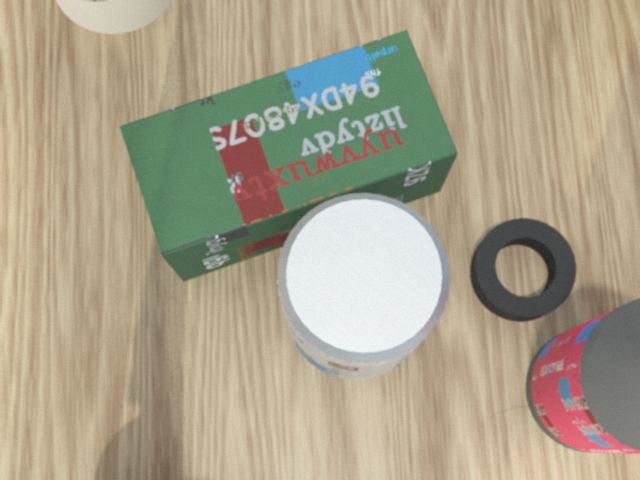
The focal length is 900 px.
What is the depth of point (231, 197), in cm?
43.3
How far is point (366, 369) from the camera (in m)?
0.414
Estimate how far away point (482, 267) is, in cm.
47.7
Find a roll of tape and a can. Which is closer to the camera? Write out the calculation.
Roll of tape: at (550, 254), depth ≈ 48.2 cm
Can: at (362, 284), depth ≈ 38.3 cm
Comparison: 38.3 < 48.2
Closer: can
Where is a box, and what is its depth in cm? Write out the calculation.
Pixel: (287, 152)
Edges: (146, 205), (438, 107)
Size in the image = √((438 − 146)² + (205 − 107)²) = 308 px
True size ≈ 14.9 cm
Depth = focal length × true size ÷ size in the image = 900 × 14.9 ÷ 308 = 43.5 cm
